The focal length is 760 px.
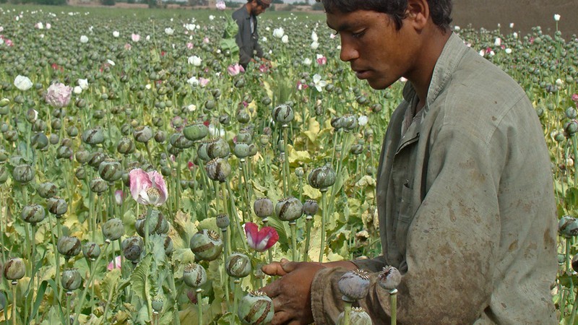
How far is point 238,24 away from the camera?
25.4ft

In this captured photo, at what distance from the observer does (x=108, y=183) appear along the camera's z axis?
91.0 inches

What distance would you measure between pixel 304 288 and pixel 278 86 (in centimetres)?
368

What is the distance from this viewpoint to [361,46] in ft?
5.55

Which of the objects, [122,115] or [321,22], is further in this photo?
[321,22]

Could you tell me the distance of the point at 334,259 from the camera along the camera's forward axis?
7.98 ft

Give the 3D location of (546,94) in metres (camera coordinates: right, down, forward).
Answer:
(1.87, -0.50, 5.57)

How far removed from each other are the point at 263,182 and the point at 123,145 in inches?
29.8

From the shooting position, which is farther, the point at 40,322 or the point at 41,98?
the point at 41,98

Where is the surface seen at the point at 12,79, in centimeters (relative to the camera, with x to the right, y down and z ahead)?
(-228, -69, 631)

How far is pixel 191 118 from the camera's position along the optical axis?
4758 millimetres

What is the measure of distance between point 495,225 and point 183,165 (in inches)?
86.4

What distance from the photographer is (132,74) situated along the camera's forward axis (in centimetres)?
691

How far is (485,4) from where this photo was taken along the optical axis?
10992mm

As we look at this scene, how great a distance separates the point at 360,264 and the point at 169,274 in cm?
55

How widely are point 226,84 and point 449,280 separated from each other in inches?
188

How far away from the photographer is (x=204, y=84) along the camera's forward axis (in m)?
5.26

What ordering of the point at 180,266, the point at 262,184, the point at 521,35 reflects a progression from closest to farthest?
the point at 180,266
the point at 262,184
the point at 521,35

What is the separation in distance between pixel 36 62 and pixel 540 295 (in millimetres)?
5812

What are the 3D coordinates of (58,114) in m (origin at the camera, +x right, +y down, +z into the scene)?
(-1.24, -0.26, 4.14)

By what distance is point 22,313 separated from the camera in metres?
2.20

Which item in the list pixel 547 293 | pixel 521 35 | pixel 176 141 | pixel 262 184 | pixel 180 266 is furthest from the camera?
pixel 521 35

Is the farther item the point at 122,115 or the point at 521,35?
the point at 521,35
